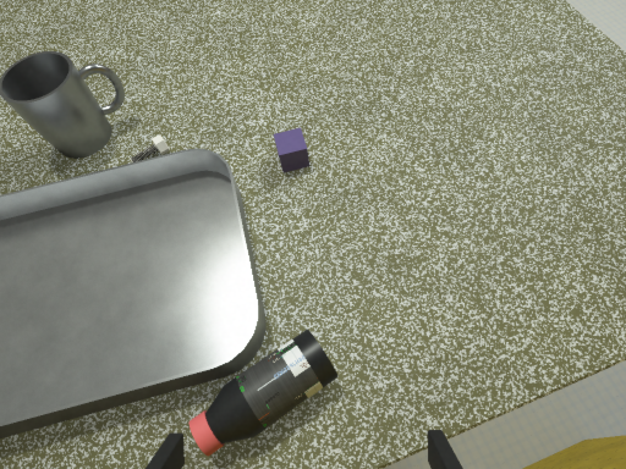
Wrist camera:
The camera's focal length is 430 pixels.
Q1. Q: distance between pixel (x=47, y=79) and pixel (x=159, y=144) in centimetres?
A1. Approx. 14.7 cm.

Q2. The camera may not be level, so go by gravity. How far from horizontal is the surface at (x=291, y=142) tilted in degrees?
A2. Approx. 0 degrees.

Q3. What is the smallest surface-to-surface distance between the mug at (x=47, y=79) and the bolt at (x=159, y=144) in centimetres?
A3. Approx. 5.0 cm.

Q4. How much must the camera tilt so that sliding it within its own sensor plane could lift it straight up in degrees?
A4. Approx. 61 degrees.

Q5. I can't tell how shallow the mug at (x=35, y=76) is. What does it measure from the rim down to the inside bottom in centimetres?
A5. Approx. 9.1 cm.

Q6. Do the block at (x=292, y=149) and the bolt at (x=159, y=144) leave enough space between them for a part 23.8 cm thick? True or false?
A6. False.

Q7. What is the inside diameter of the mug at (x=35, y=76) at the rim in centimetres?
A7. Approx. 7.0 cm.

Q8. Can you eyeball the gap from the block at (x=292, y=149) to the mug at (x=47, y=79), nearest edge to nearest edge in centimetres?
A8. Approx. 19.2 cm.

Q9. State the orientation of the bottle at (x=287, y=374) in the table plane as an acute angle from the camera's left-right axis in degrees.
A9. Approx. 34 degrees.

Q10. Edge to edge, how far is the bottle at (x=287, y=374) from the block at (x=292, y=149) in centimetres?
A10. Approx. 18.7 cm.

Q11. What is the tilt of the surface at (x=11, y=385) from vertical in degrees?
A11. Approx. 90 degrees.

